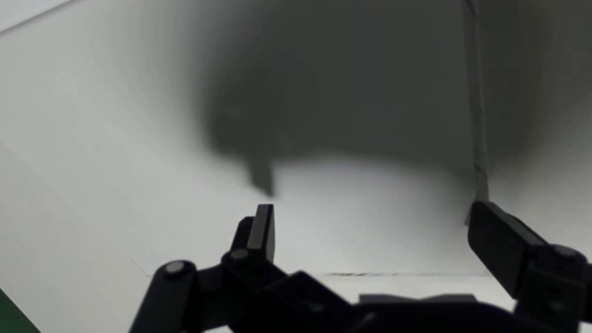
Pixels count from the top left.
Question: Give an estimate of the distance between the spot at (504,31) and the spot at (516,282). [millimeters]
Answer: Best guess: 92 millimeters.

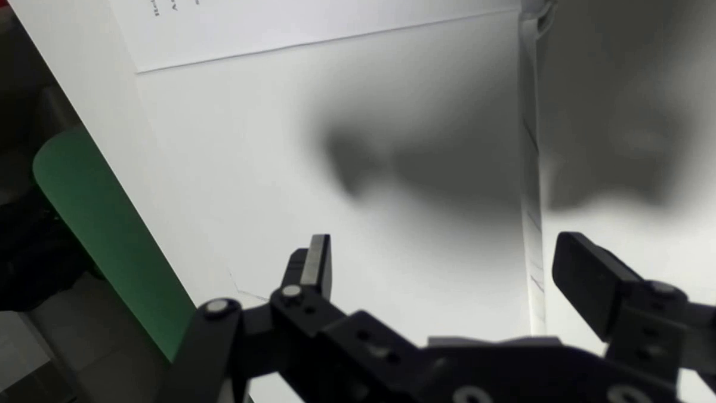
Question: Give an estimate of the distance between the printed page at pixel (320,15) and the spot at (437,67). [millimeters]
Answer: Best guess: 55 millimeters.

